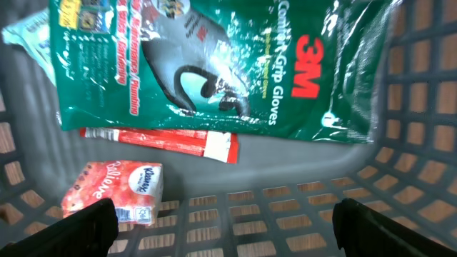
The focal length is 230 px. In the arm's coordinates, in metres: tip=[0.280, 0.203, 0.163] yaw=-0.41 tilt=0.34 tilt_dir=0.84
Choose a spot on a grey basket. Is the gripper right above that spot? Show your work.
Grey basket: at (293, 177)
Spot straight below the gripper: (212, 144)
Gap right in the picture ≈ 0.088 m
Gap up in the picture ≈ -0.038 m
Picture right, in the arm's axes = (cos(yaw), sin(yaw)) = (cos(-0.41), sin(-0.41)) = (0.917, -0.399)
Picture up, in the arm's axes = (-sin(yaw), cos(yaw)) = (0.399, 0.917)
Move = gap right * picture right + gap up * picture up = 0.088 * (0.917, -0.399) + (-0.038) * (0.399, 0.917) = (0.066, -0.070) m
Target = tip + move = (0.280, 0.203) + (0.066, -0.070) = (0.346, 0.133) m
Length of the move = sqrt(0.066^2 + (-0.070)^2) = 0.096 m
Lined up (within 0.02 m)? 0.096 >= 0.02, so no
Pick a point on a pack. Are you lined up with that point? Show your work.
Pack: at (258, 67)
Spot straight below the gripper: (212, 144)
Gap right in the picture ≈ 0.040 m
Gap up in the picture ≈ 0.074 m
Picture right, in the arm's axes = (cos(yaw), sin(yaw)) = (cos(-0.41), sin(-0.41)) = (0.917, -0.399)
Picture up, in the arm's axes = (-sin(yaw), cos(yaw)) = (0.399, 0.917)
Move = gap right * picture right + gap up * picture up = 0.040 * (0.917, -0.399) + 0.074 * (0.399, 0.917) = (0.066, 0.052) m
Target = tip + move = (0.280, 0.203) + (0.066, 0.052) = (0.346, 0.255) m
Length of the move = sqrt(0.066^2 + 0.052^2) = 0.084 m
Lined up (within 0.02 m)? 0.084 >= 0.02, so no
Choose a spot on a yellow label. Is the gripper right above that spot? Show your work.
Yellow label: at (70, 21)
Spot straight below the gripper: (212, 144)
Gap right in the picture ≈ -0.110 m
Gap up in the picture ≈ 0.103 m
Picture right, in the arm's axes = (cos(yaw), sin(yaw)) = (cos(-0.41), sin(-0.41)) = (0.917, -0.399)
Picture up, in the arm's axes = (-sin(yaw), cos(yaw)) = (0.399, 0.917)
Move = gap right * picture right + gap up * picture up = -0.110 * (0.917, -0.399) + 0.103 * (0.399, 0.917) = (-0.060, 0.138) m
Target = tip + move = (0.280, 0.203) + (-0.060, 0.138) = (0.220, 0.341) m
Length of the move = sqrt((-0.060)^2 + 0.138^2) = 0.150 m
Lined up (within 0.02 m)? 0.150 >= 0.02, so no
